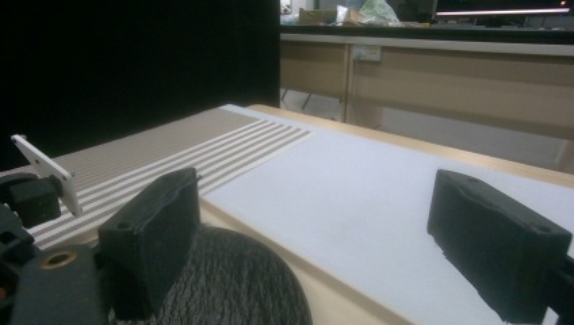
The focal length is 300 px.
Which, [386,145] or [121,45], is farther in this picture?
[121,45]

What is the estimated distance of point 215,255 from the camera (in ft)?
0.87

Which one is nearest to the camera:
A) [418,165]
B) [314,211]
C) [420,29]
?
[314,211]

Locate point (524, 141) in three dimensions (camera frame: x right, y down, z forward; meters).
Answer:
(0.713, -0.062, 0.875)

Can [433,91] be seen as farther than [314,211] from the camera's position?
Yes

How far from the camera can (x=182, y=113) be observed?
2.446 feet

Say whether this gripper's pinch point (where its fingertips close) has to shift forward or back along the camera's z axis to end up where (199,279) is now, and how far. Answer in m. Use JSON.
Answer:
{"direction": "forward", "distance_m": 0.133}

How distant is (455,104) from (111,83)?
97.9cm

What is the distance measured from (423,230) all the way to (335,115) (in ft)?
3.18

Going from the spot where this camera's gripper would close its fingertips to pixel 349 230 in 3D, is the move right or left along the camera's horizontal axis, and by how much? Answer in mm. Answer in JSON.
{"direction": "right", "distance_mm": 61}

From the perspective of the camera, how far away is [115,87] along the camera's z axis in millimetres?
611

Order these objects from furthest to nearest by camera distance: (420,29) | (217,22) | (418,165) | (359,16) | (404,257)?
(359,16)
(420,29)
(217,22)
(418,165)
(404,257)

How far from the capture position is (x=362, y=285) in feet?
0.85

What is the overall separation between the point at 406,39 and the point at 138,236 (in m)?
1.08

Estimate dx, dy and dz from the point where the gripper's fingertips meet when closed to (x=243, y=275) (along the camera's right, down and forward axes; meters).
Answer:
(-0.046, 0.089, 0.136)

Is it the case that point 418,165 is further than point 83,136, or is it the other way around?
point 83,136

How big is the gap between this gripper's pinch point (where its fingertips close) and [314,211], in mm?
246

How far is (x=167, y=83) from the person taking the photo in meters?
0.69

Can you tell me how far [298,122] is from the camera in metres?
0.61

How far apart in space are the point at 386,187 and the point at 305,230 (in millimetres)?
143

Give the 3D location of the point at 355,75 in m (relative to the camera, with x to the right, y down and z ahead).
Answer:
(0.265, -0.335, 1.130)

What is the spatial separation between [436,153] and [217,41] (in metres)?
0.60

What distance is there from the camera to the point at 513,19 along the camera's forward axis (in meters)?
1.33

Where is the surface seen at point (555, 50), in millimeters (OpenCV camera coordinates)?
(698, -289, 759)

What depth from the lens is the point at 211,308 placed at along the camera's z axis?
226mm

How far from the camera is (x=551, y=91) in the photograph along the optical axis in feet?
2.63

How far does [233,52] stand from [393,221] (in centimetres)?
66.9
